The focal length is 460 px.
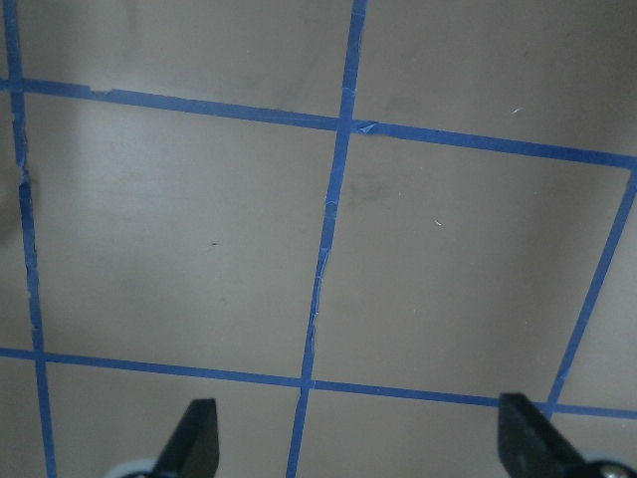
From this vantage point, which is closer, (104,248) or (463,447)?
(104,248)

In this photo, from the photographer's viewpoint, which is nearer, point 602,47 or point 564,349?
point 602,47

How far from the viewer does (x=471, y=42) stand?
1.077 ft

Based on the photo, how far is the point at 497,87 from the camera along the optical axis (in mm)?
339

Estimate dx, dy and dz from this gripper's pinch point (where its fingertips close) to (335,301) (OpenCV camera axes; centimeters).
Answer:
(0.2, -0.5, 23.9)

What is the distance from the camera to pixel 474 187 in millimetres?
366

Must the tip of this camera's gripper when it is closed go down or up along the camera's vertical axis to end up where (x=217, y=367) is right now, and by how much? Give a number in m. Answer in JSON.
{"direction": "down", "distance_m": 0.059}

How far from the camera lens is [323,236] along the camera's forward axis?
37.9 cm

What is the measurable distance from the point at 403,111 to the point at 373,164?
45 mm

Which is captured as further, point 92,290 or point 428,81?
point 92,290

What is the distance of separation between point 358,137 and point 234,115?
95 mm

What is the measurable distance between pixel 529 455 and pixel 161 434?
0.410 metres

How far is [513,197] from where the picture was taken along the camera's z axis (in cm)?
36.9

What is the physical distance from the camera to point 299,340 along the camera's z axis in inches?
16.27

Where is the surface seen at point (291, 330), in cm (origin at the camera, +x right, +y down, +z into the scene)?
(-2.6, 7.9, 41.0)

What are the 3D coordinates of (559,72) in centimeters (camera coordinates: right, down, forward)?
(17.5, -12.3, 33.6)

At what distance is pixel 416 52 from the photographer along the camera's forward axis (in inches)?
13.01

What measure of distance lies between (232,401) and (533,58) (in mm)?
384

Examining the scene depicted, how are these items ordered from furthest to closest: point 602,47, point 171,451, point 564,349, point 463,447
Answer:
point 463,447 → point 564,349 → point 602,47 → point 171,451

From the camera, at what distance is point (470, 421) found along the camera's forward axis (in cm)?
44.7

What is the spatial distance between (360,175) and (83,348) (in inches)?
11.42

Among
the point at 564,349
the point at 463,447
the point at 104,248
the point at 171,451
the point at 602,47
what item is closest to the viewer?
the point at 171,451

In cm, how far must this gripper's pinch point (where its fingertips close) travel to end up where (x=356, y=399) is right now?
29.2

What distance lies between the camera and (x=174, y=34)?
1.066 feet

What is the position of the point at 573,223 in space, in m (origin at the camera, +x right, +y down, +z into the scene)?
(0.207, -0.014, 0.377)

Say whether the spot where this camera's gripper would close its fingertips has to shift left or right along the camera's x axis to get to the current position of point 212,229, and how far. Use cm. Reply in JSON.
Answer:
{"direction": "left", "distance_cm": 10.0}

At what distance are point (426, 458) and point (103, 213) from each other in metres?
0.381
